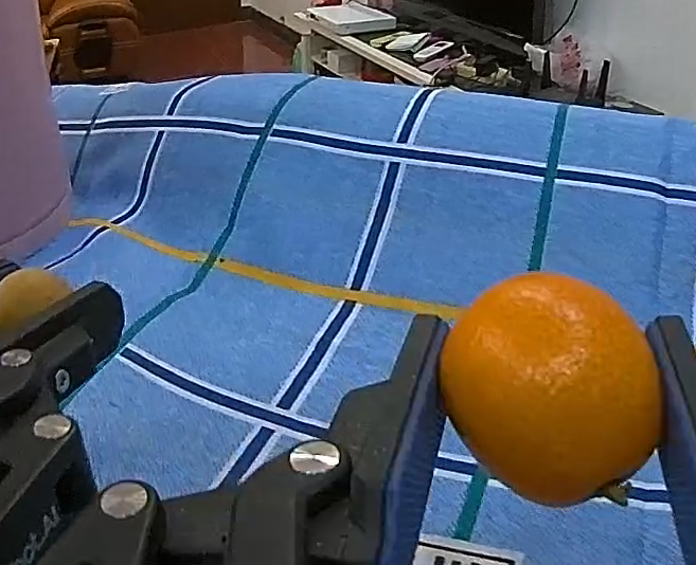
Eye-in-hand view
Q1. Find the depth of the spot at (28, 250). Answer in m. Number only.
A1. 0.346

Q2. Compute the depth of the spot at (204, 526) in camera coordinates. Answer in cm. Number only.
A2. 8.2

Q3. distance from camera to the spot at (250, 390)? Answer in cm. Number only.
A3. 25.7

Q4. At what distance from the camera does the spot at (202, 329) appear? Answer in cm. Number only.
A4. 28.5

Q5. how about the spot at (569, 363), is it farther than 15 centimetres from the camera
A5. No

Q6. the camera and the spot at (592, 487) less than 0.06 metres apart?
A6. No

